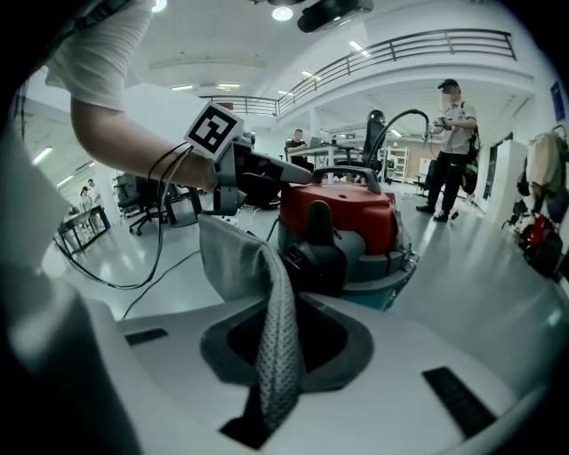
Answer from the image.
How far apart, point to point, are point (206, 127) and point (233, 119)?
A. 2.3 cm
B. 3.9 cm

B

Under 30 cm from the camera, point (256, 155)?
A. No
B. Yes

B

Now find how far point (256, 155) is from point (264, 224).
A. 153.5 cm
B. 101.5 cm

B

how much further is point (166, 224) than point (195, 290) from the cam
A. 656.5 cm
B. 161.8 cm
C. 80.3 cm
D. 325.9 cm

C

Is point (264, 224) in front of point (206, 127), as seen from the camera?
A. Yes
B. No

B

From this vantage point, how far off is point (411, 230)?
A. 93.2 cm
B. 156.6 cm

A

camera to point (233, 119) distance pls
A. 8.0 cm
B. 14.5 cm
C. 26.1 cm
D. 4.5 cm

B

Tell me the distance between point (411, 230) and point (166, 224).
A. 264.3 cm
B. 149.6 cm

A

